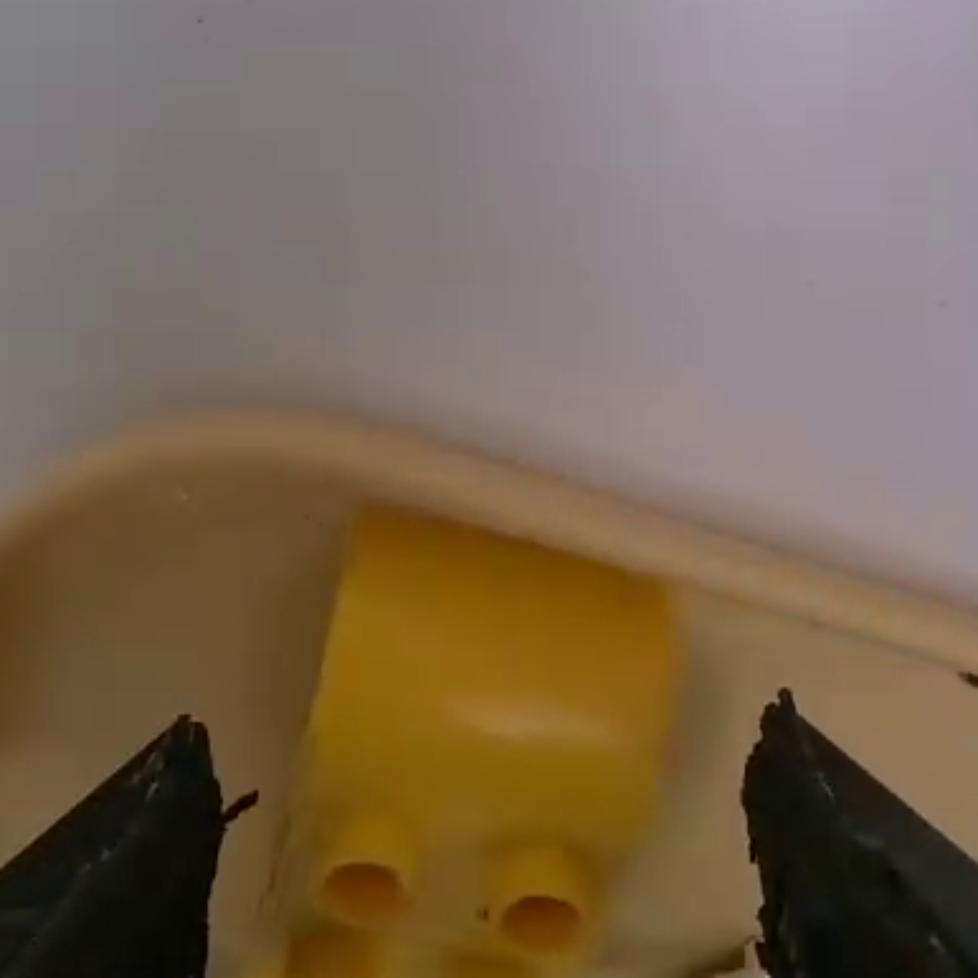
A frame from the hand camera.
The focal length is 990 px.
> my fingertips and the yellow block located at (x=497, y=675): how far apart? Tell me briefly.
18 mm in a straight line.
